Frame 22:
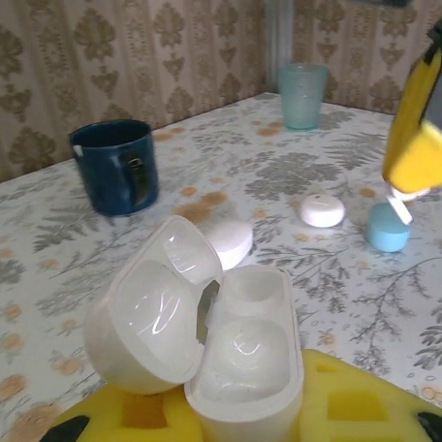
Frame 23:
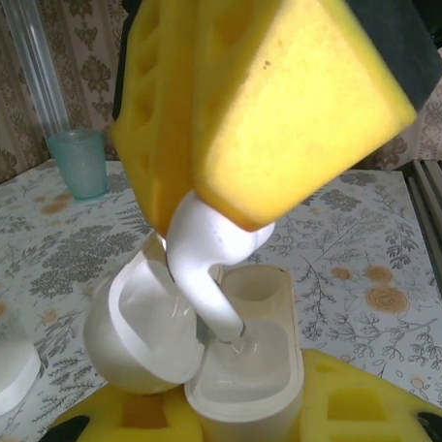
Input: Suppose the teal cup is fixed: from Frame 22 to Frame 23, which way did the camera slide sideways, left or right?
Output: Right
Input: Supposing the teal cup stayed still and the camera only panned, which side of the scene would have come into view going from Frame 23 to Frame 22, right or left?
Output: Left
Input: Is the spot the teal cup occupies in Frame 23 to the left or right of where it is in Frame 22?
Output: Left
